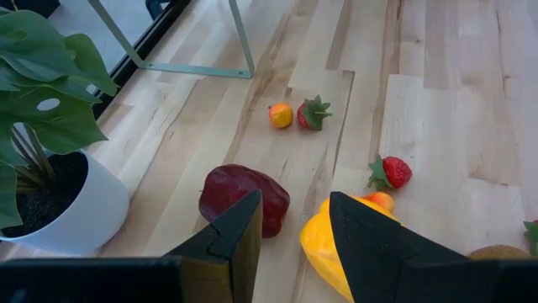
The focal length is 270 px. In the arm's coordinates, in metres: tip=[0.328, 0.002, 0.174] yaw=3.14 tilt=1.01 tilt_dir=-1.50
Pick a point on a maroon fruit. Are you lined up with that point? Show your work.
Maroon fruit: pixel (229, 186)
Going straight down, the gripper lands at: (304, 289)
Gap right in the image ≈ -0.059 m
Gap up in the image ≈ 0.073 m
Image right, in the arm's axes = (cos(yaw), sin(yaw)) = (cos(3.14), sin(3.14)) = (-1.000, 0.002)
Image up, in the arm's axes = (-sin(yaw), cos(yaw)) = (-0.002, -1.000)
Move = gap right × image right + gap up × image up = -0.059 × (-1.000, 0.002) + 0.073 × (-0.002, -1.000) = (0.059, -0.073) m
Goal = tip + move = (0.328, 0.002) + (0.059, -0.073) = (0.387, -0.071) m
Distance to move = √(0.059² + (-0.073)²) = 0.094 m
Lined up (within 0.02 m)? 0.094 ≥ 0.02, so no
